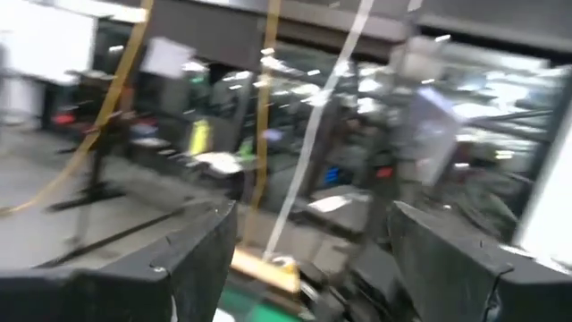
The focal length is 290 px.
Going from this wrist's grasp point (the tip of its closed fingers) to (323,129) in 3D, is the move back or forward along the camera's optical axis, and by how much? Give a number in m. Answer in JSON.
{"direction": "forward", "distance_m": 0.901}

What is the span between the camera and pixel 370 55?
2908 millimetres

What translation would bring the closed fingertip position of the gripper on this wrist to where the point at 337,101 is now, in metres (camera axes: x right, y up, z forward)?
(0.156, 0.231, 0.879)

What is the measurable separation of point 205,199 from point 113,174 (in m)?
1.066

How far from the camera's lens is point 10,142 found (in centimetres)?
308.1

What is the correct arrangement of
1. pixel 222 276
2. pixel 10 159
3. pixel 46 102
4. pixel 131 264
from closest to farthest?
pixel 131 264, pixel 222 276, pixel 10 159, pixel 46 102

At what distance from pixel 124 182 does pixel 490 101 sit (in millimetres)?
3854

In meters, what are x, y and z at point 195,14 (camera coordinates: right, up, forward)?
(-1.002, 1.597, 3.082)

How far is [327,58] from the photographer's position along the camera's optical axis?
10.299 feet

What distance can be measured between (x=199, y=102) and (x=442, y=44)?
8.823 ft

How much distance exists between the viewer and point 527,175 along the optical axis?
283.5 cm

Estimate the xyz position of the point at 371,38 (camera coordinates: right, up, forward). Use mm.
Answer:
(821, 1249, 2863)

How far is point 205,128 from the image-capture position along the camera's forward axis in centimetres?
224.9

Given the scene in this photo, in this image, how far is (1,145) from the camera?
295.6 cm

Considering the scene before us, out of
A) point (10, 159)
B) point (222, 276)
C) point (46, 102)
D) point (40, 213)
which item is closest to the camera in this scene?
point (222, 276)

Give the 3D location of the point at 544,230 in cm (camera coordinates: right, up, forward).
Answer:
(229.6, -59.7, 256.8)

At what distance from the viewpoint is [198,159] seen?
1962 mm

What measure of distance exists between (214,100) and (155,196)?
1248mm

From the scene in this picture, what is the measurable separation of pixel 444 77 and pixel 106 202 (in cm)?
346.7

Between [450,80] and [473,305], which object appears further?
[450,80]

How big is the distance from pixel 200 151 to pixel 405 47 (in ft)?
7.313

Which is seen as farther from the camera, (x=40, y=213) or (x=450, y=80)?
(x=450, y=80)

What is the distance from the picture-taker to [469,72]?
2.900 metres

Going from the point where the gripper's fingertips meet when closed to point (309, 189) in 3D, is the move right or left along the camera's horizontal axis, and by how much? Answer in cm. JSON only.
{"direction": "right", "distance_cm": 6.4}

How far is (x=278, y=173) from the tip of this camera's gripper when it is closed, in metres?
3.393

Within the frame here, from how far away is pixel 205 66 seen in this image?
10.843 ft

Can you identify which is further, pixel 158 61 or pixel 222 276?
pixel 158 61
